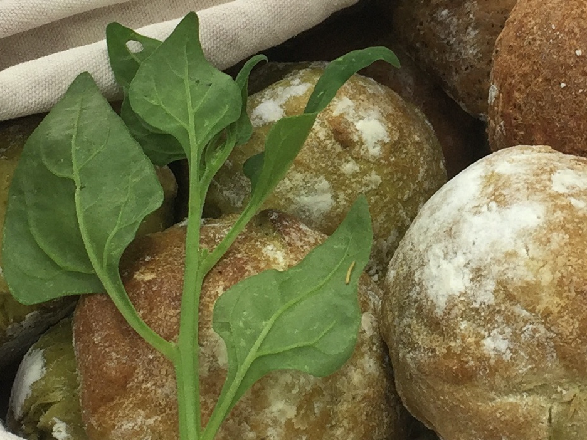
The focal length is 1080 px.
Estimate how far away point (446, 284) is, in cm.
29.5
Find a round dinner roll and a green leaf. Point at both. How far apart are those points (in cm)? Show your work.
Round dinner roll: at (342, 159), depth ≈ 34.7 cm
Green leaf: at (75, 199), depth ≈ 30.4 cm
Offset in the image plane ≈ 7.7 cm
Depth offset = 34.7 - 30.4 = 4.3 cm
Total distance = sqrt(offset in the image plane^2 + depth offset^2) = sqrt(7.7^2 + 4.3^2) = 8.8 cm
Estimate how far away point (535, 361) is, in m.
0.282
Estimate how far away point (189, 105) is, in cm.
30.7
